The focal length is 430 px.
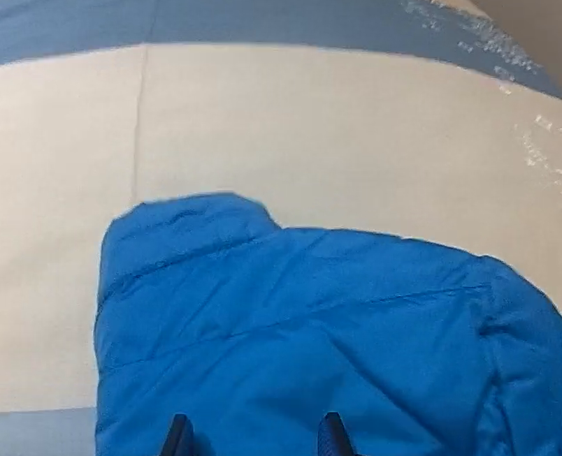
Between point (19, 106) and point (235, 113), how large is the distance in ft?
0.621

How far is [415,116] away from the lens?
388mm

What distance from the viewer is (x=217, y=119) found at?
0.330 meters

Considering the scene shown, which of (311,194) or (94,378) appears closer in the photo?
(94,378)

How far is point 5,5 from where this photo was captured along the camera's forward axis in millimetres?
456

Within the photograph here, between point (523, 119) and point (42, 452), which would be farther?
point (523, 119)

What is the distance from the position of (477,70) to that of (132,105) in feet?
1.428

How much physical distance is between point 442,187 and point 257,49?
0.228 meters

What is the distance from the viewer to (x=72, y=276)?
0.228m

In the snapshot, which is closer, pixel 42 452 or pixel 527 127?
pixel 42 452

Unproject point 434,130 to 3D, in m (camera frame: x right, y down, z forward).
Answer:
(0.143, -0.097, 0.381)

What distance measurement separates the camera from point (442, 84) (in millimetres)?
450

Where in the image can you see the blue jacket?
(291,343)

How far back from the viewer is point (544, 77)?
0.589 meters

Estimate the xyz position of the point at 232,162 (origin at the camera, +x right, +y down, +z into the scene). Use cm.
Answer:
(-3.4, -4.7, 30.3)

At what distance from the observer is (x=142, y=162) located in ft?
0.953

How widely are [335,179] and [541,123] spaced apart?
13.68 inches

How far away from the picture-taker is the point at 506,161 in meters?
0.382
